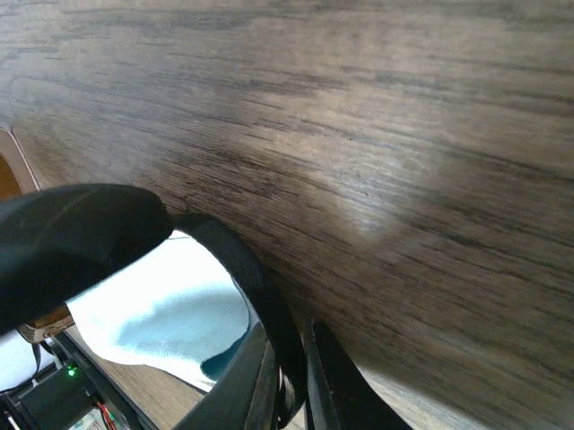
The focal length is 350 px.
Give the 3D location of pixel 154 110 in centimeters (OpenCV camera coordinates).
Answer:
(-3.7, -3.0, 9.9)

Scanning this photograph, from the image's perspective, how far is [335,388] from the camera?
60 mm

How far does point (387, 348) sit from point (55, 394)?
17.39 inches

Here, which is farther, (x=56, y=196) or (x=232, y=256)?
(x=232, y=256)

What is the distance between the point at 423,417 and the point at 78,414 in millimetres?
445

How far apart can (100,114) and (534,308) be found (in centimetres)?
13.2

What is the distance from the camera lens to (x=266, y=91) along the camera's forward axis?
0.233 feet

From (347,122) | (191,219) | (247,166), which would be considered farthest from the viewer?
(191,219)

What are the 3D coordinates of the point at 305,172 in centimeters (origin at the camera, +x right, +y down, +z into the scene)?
(0.4, -0.9, 7.4)

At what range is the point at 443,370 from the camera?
0.07 m

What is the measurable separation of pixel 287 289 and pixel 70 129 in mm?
114

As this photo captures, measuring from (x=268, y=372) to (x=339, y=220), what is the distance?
0.116ft

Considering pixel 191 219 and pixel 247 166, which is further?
pixel 191 219

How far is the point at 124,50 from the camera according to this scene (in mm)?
95

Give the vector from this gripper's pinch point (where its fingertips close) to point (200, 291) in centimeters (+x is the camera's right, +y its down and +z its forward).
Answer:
(-3.1, -0.8, 2.4)

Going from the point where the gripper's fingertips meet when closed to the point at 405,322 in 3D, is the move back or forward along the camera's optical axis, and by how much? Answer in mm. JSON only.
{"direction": "back", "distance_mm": 20}

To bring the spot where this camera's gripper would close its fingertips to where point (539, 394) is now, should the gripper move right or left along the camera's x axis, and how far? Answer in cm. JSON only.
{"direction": "right", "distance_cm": 4.4}

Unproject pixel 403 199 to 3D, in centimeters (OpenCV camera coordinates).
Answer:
(2.1, -0.3, 6.2)

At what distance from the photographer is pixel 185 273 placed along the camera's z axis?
0.12 m

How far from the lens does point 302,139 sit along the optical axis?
2.78 inches

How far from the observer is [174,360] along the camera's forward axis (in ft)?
0.42

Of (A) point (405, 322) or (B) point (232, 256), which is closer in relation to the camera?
(A) point (405, 322)

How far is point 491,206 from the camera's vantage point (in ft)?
0.17

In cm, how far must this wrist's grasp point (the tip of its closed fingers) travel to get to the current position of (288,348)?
0.9

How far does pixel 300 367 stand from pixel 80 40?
0.381ft

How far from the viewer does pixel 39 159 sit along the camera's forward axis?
7.28 inches

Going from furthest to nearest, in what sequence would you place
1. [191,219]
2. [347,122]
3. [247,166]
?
[191,219], [247,166], [347,122]
